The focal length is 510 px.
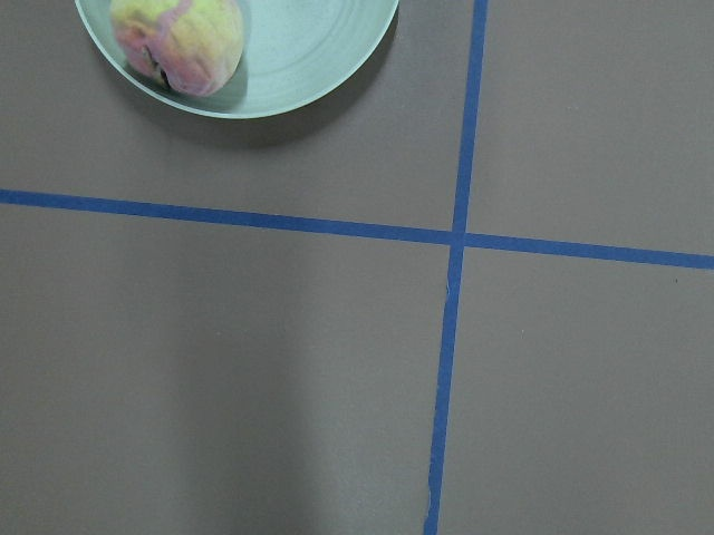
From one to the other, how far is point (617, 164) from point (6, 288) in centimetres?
45.8

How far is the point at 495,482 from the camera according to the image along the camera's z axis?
1.266 ft

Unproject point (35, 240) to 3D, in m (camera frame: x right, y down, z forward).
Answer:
(-0.234, -0.018, 0.372)

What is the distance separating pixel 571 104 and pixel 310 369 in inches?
10.85

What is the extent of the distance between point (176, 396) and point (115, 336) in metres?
0.063

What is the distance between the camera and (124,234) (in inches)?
14.72

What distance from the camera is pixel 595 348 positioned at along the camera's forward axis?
38.5cm

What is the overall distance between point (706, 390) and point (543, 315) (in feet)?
0.454

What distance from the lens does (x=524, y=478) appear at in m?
0.386

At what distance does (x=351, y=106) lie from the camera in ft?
1.235

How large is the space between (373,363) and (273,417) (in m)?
0.083

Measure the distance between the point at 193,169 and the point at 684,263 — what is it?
0.371 meters

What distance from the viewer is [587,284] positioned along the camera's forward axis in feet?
1.260

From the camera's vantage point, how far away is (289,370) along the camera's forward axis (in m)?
0.380

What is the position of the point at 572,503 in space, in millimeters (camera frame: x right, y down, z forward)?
(163, 180, 388)

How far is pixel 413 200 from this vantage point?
14.93 inches

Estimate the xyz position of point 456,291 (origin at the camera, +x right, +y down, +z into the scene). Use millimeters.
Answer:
(74, 19, 382)

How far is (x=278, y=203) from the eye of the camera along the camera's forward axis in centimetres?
37.7
